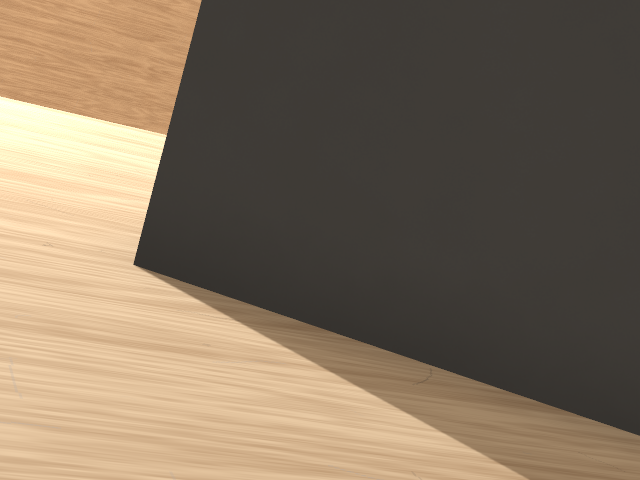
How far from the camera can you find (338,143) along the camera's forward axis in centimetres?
42.4

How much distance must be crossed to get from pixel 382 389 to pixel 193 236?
10.6 cm

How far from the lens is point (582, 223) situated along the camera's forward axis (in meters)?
0.408

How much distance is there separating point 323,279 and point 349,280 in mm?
10

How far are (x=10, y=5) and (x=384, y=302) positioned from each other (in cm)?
281.9

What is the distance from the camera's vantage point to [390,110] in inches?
16.46

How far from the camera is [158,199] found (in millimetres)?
442

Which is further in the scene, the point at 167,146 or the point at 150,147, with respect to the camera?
the point at 150,147

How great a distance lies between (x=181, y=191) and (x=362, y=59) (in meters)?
0.087

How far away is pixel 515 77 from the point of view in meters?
0.407

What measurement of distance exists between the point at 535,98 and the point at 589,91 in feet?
0.062

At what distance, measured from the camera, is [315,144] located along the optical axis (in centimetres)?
42.6

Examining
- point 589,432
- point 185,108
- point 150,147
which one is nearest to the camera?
point 589,432

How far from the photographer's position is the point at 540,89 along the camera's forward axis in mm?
406

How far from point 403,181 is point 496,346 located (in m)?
0.070

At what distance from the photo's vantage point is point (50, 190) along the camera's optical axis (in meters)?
0.540

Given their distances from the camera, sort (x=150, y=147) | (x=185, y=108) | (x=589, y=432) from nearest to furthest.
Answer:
1. (x=589, y=432)
2. (x=185, y=108)
3. (x=150, y=147)

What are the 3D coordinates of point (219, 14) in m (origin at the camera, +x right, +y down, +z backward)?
(-0.038, -0.085, -0.427)

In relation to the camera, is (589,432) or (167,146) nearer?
(589,432)

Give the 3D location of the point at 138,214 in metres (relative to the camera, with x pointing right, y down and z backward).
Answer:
(-0.087, -0.012, -0.543)

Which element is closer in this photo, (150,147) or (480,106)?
(480,106)

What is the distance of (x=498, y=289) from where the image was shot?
0.418 metres

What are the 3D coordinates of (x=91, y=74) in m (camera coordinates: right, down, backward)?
(-0.637, -0.462, -3.156)
